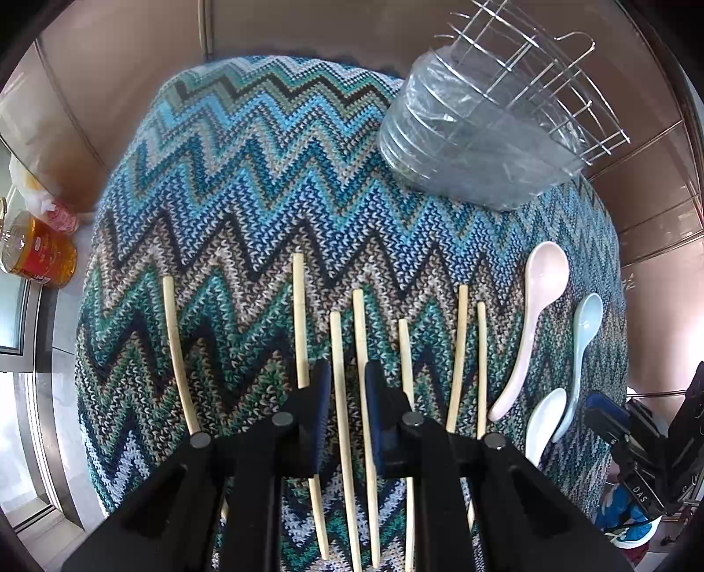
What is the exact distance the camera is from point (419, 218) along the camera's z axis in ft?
0.56

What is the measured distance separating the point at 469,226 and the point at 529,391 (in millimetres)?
137

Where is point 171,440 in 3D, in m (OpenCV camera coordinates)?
(-0.097, 0.079, 0.108)

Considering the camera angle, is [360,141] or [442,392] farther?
[360,141]

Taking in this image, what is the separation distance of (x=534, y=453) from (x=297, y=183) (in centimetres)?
27.1

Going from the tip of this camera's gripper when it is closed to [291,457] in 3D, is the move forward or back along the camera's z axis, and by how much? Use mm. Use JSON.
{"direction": "back", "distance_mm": 65}

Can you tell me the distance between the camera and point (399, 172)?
0.17 meters

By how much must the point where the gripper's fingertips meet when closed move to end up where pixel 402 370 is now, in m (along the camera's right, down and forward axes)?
(0.030, 0.006, 0.014)

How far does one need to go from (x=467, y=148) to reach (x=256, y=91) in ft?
0.55

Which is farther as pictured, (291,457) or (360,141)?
(360,141)

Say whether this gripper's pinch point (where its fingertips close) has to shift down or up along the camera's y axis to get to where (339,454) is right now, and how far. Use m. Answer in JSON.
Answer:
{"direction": "down", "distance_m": 0.052}

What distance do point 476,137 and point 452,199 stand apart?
0.229 ft

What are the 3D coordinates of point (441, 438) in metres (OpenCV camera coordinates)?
(0.027, 0.042, 0.068)

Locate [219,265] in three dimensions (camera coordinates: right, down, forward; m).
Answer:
(-0.069, -0.016, 0.133)

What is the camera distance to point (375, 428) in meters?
0.08

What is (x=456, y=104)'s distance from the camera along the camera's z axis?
0.10 meters

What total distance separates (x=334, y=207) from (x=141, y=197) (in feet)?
0.40

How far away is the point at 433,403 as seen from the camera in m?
0.15

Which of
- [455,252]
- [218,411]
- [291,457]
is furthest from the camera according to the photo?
[455,252]

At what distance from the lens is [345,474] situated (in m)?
0.13

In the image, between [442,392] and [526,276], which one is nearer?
[442,392]

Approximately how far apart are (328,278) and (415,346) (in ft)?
0.21

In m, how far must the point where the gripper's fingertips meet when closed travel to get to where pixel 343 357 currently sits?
0.01

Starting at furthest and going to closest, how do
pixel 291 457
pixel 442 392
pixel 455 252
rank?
pixel 455 252, pixel 442 392, pixel 291 457

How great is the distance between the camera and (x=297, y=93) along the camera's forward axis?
0.559 feet

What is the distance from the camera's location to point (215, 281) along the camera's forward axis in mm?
131

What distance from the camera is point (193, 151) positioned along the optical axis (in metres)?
0.14
